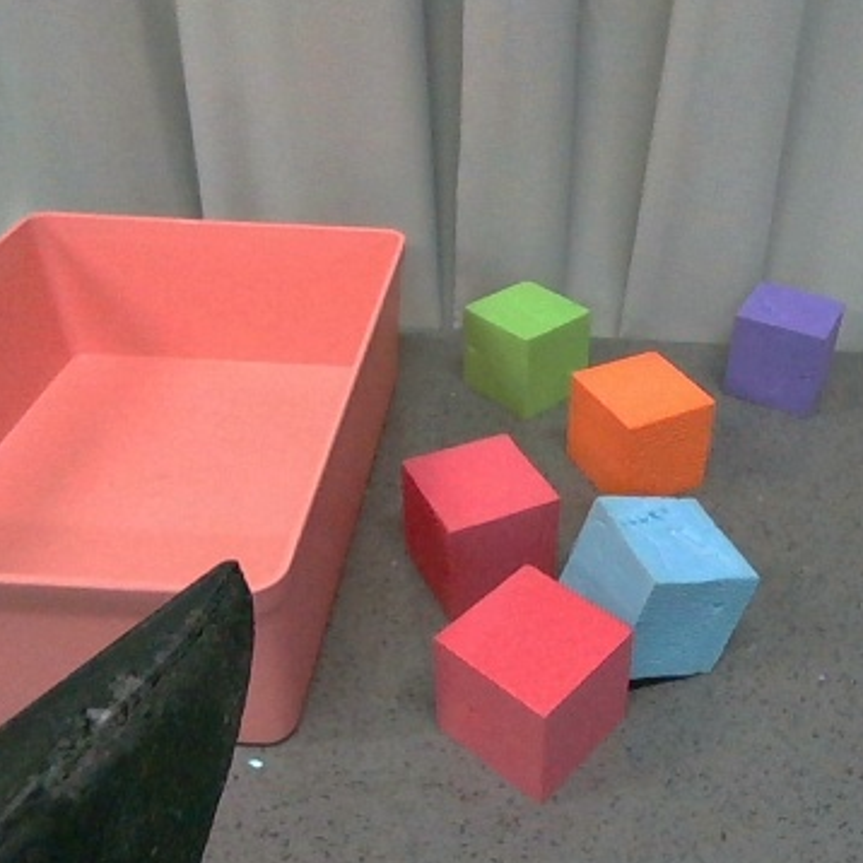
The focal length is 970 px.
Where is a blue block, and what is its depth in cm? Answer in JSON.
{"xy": [652, 560], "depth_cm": 41.7}
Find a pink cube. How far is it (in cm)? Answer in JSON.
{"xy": [536, 661], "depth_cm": 38.1}
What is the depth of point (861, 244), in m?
0.681
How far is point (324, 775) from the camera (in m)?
0.398
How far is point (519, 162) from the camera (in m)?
0.642
